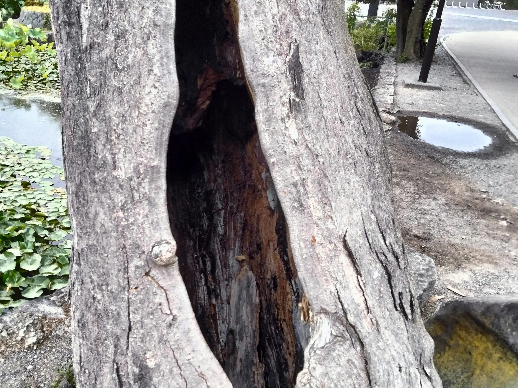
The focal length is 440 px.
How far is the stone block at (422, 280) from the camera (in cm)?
222.1
